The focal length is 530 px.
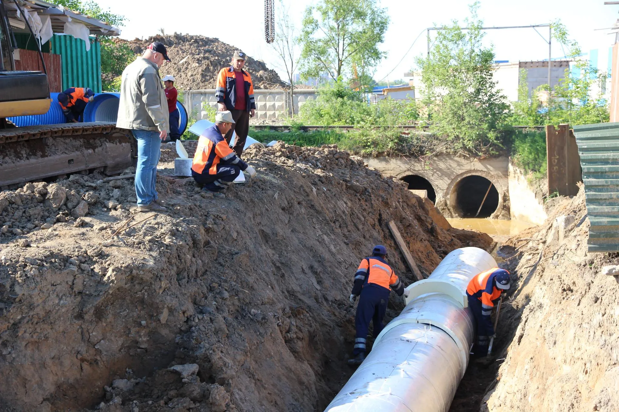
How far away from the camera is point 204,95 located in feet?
97.5

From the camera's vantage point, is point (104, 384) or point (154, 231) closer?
point (104, 384)

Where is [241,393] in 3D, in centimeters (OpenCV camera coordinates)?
(-64, 179, 505)

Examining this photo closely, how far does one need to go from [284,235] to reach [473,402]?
11.5 ft

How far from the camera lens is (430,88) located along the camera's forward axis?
2073cm

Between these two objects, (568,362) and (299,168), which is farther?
(299,168)

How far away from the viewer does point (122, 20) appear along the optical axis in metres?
22.1

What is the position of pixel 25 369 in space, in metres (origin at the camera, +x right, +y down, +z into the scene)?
(-2.25, 1.30, 4.22)

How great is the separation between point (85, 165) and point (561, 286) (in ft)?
20.8

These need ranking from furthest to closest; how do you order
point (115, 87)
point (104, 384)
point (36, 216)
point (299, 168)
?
point (115, 87), point (299, 168), point (36, 216), point (104, 384)

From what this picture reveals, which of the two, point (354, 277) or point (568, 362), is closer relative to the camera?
point (568, 362)

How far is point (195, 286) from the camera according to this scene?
5.63 m

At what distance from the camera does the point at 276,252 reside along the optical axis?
773cm

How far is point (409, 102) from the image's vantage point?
22641 millimetres

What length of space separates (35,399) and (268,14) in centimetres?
3215

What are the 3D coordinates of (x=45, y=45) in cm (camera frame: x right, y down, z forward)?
(-696, -424, 1405)

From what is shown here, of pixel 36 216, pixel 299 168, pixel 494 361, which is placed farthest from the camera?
pixel 299 168

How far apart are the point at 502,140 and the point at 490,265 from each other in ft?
35.7

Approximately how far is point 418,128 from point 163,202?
16.1m

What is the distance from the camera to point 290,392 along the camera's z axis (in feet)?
18.8

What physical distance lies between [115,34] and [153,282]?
35.5 ft

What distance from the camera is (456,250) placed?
10359mm

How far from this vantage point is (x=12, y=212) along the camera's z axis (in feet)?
18.4
